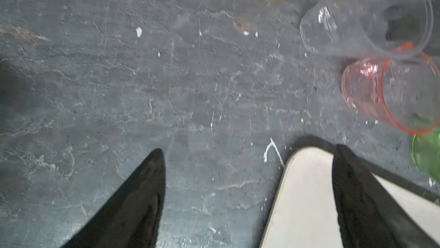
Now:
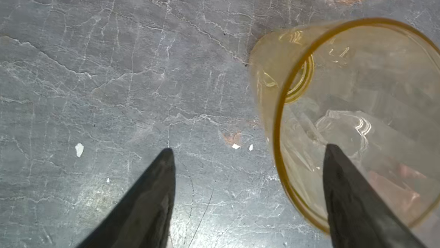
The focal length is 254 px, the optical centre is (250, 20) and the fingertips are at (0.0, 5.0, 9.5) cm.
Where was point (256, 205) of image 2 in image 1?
[263, 75]
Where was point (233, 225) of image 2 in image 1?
[248, 89]
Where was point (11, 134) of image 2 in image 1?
[92, 20]
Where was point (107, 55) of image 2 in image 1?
out of view
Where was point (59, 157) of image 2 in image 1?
[125, 37]
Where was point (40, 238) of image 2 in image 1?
[110, 95]
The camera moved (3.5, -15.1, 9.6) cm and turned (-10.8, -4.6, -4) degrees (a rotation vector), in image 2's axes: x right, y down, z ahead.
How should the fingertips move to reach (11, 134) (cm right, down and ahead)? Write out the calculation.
In image 1: (92, 20)
Lens distortion: small
Corrected for the turn = (92, 20) rotated by (10.8, 4.6, 4) degrees = (118, -38)
Shift in y = -38 - 134 = -172 px
Pixels from centre = -38 - 20 = -58 px
Depth = (focal length * move down - pixels from centre * move ahead) / shift = (254 * (-15.1) - (-58) * 9.6) / (-172) = (-3835.4 - (-556.8)) / (-172) = -3278.6 / (-172) = 19.1 cm
Right of the camera ≈ -18.0 cm
Down from the camera ≈ 8.0 cm
Offset = (right, down, depth) - fingertips = (-18.0, 8.0, 19.1) - (0.0, 5.0, 9.5) = (-18.0, 3.0, 9.6) cm
Would the fingertips close on that exact spot? no
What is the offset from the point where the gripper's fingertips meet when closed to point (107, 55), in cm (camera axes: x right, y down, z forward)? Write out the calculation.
In image 1: out of view, so can't triangulate
Depth ≈ 21.1 cm
Right of the camera ≈ -11.8 cm
Down from the camera ≈ 2.7 cm
Offset = (right, down, depth) - fingertips = (-11.8, 2.7, 21.1) - (0.0, 5.0, 9.5) = (-11.8, -2.3, 11.6) cm
Would the fingertips close on that exact spot? no
